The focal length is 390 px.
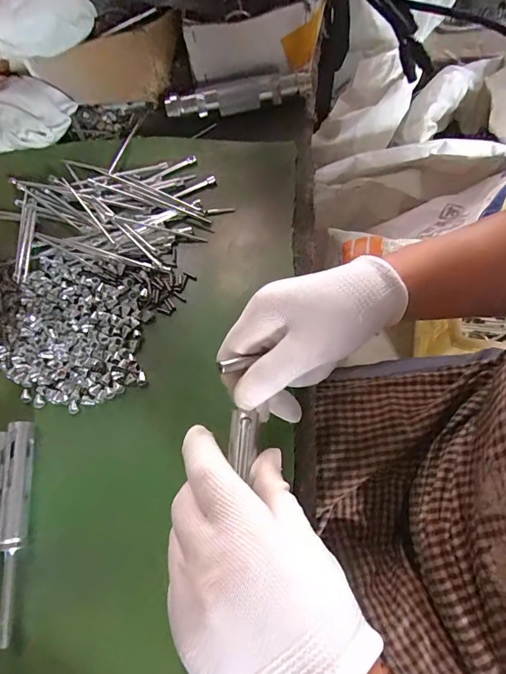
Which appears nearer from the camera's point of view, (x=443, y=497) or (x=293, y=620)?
(x=293, y=620)

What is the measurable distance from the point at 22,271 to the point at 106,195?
0.10 meters

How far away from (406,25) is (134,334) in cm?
34.2

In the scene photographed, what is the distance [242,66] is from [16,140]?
226 mm

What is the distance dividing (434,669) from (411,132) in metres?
0.87

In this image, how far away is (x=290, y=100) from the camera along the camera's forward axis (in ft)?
1.28

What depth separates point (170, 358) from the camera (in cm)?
31.9

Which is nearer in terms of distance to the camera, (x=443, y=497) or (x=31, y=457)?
(x=31, y=457)

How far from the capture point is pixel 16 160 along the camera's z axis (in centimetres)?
39.2

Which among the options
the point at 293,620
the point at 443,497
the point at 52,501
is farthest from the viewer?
the point at 443,497

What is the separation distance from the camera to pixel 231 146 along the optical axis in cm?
38.0

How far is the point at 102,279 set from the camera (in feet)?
1.12

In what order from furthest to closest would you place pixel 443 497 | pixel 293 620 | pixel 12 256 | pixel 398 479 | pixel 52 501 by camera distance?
pixel 398 479
pixel 12 256
pixel 443 497
pixel 52 501
pixel 293 620

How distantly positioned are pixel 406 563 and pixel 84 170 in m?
0.49

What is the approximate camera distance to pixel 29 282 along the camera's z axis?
347 millimetres

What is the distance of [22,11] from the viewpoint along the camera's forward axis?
329 millimetres

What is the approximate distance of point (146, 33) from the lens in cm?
35.9

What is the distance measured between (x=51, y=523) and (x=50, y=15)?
40.3cm

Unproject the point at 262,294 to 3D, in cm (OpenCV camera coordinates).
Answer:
(0.6, -2.6, 24.2)

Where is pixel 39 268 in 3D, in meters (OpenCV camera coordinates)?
(-0.189, -0.060, 0.353)

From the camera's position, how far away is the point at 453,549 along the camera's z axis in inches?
12.11

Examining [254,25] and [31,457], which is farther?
[254,25]

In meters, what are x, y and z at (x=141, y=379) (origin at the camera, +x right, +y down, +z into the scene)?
(-0.087, 0.034, 0.307)
